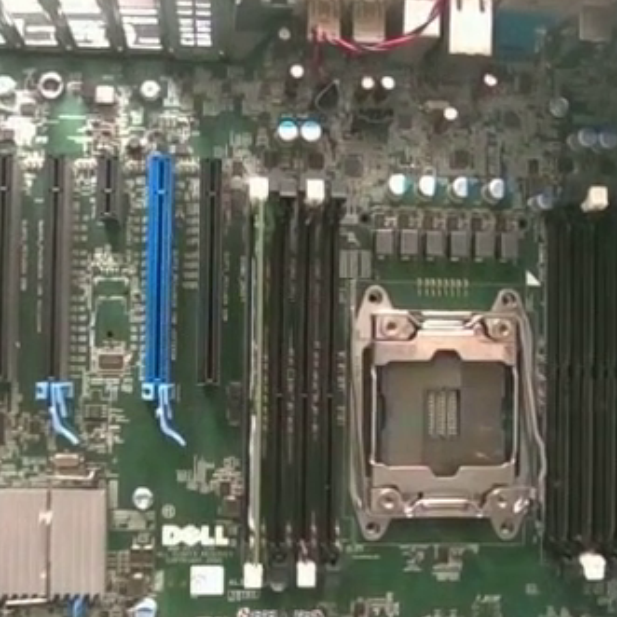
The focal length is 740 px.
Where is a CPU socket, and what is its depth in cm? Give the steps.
Pixel: (442, 403)
Edges: (442, 312), (442, 517)
Apparent size = 517 − 312 = 205 px
Real size ≈ 8.4 cm
Depth = focal length × real size / apparent size = 740 × 8.4 / 205 = 30.3 cm
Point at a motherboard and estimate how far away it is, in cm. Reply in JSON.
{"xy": [235, 353], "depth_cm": 30.0}
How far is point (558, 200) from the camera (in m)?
0.302
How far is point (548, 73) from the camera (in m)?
0.310
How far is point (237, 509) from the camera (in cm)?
29.7
